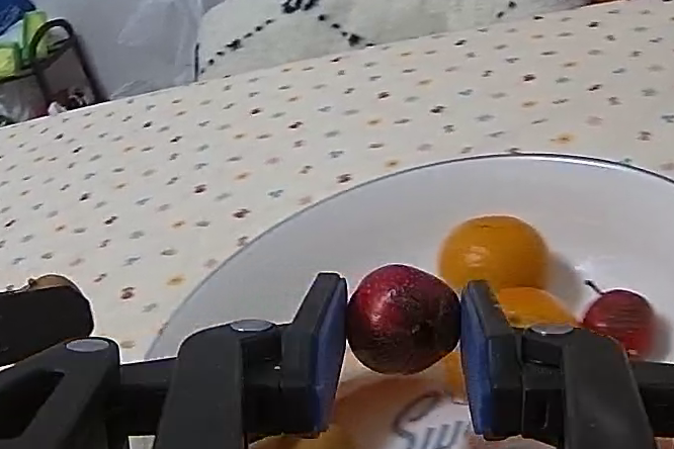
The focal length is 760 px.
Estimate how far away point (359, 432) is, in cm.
23.2
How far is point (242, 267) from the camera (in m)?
0.274
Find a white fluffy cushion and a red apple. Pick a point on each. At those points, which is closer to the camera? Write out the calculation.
White fluffy cushion: pixel (265, 27), depth ≈ 80.6 cm
Red apple: pixel (400, 310), depth ≈ 12.4 cm
Comparison: 12.4 < 80.6
Answer: red apple
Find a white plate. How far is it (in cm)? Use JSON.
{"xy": [614, 223], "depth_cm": 25.8}
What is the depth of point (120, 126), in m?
0.519
